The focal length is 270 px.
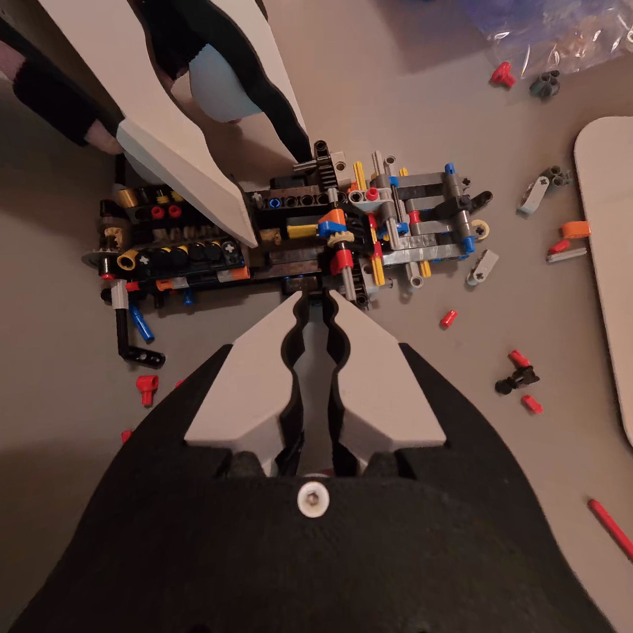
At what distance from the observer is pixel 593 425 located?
0.155 m

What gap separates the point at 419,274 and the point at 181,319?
0.141 meters

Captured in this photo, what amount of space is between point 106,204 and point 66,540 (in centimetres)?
17.6

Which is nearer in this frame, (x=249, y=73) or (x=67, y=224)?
(x=249, y=73)

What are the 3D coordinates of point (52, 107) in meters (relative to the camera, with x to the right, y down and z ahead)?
(-0.097, -0.077, 0.097)

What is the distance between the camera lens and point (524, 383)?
151 mm

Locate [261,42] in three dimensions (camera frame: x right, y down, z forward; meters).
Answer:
(-0.025, -0.126, 0.122)

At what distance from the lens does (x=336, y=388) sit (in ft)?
0.252

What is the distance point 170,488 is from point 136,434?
0.018 metres

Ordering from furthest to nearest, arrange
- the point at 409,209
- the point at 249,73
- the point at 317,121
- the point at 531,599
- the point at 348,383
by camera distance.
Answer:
the point at 317,121, the point at 409,209, the point at 249,73, the point at 348,383, the point at 531,599

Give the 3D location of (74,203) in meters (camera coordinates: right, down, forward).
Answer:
(-0.147, -0.068, 0.161)

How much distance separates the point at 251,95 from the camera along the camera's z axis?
134mm

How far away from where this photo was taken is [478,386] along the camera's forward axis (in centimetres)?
15.6

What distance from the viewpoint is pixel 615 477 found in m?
0.151

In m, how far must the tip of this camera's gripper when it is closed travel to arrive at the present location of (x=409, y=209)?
0.072

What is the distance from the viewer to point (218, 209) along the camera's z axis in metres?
0.117

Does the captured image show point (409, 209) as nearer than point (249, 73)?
No

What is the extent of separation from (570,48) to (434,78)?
9.3 cm

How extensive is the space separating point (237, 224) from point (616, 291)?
22.6cm

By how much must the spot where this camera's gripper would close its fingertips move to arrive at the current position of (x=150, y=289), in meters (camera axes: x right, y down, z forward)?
(-0.090, 0.000, -0.009)

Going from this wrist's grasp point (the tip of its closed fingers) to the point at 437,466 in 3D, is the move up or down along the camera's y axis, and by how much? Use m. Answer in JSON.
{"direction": "down", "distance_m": 0.048}

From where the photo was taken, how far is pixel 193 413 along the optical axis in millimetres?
69

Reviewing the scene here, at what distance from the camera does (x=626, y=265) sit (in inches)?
6.53

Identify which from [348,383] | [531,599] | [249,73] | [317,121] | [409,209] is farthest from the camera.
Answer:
[317,121]

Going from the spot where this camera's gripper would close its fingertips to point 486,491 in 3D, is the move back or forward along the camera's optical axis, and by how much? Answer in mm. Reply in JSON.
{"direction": "back", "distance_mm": 98}

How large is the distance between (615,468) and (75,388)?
0.308m
